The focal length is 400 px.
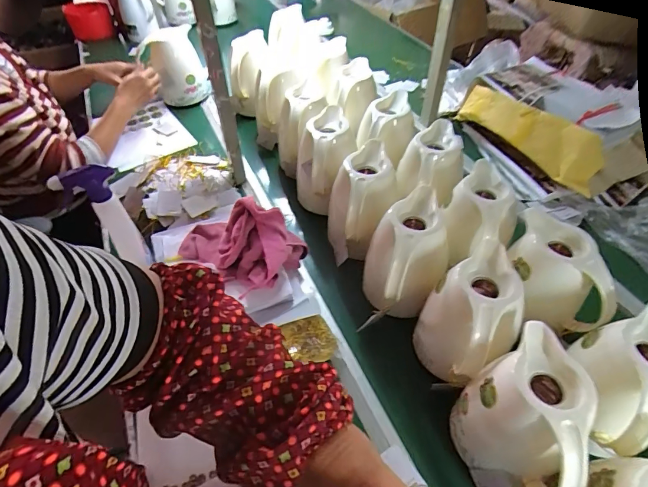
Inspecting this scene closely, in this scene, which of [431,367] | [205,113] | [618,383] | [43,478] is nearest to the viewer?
[43,478]

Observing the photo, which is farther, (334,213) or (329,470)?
(334,213)

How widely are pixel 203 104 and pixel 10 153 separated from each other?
1.476 ft

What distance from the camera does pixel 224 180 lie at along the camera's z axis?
945 millimetres

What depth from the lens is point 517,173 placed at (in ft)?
3.18

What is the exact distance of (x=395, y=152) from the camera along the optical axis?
2.753 ft

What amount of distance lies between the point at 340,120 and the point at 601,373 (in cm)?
61.5

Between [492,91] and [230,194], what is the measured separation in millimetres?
662

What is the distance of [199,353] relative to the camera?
313mm

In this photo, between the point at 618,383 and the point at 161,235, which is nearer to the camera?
the point at 618,383

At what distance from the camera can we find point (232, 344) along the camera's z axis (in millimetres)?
326

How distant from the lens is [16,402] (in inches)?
7.49

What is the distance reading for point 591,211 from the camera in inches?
35.60

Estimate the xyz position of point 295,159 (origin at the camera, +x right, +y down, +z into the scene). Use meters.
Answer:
(-0.066, -0.195, 0.915)

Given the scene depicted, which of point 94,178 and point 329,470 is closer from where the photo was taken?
point 329,470

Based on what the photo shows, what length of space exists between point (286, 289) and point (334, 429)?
33.3 centimetres

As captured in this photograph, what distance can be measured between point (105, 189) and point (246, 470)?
19.03 inches

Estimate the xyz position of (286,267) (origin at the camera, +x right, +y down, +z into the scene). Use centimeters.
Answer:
(-6.2, 4.0, 65.6)

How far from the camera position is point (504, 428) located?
0.48 metres

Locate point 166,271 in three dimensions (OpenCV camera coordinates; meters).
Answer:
(-0.137, 0.024, 0.344)

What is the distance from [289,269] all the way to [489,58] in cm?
90.9

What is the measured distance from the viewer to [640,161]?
2.994 feet

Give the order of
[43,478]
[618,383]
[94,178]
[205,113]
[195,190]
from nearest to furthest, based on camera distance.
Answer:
[43,478]
[618,383]
[94,178]
[195,190]
[205,113]
